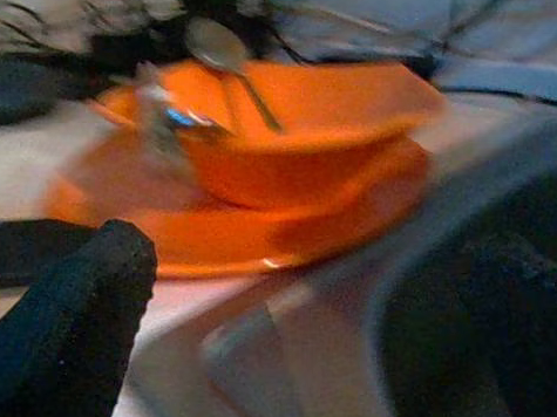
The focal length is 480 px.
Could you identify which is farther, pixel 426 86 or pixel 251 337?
pixel 426 86

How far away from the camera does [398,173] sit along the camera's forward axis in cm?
27.6

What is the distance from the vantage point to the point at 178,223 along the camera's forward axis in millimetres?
259

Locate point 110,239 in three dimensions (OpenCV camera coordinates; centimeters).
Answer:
(-3.2, 0.6, 8.8)

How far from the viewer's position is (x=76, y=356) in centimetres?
6.7

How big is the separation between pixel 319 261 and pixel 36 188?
211mm

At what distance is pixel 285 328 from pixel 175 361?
4.4 centimetres

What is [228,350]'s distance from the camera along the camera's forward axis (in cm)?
17.6

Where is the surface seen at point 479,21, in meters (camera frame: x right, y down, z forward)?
(0.200, -0.186, 0.463)

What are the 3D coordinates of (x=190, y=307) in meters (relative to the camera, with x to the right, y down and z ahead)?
(-0.037, 0.042, 0.199)

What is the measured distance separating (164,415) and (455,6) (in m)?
0.48

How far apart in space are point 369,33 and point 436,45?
9.3 centimetres

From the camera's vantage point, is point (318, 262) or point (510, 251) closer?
point (510, 251)

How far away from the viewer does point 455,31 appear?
0.48m

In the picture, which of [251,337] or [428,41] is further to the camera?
[428,41]

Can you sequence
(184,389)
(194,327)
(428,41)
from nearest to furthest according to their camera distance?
1. (184,389)
2. (194,327)
3. (428,41)

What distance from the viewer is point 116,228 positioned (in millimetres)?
92

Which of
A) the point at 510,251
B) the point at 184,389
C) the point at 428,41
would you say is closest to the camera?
the point at 510,251

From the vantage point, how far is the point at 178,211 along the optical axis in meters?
0.27

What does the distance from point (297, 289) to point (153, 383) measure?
73 millimetres

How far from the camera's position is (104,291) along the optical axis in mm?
76

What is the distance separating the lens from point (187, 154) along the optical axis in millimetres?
216

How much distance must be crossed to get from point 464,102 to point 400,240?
11.06 inches
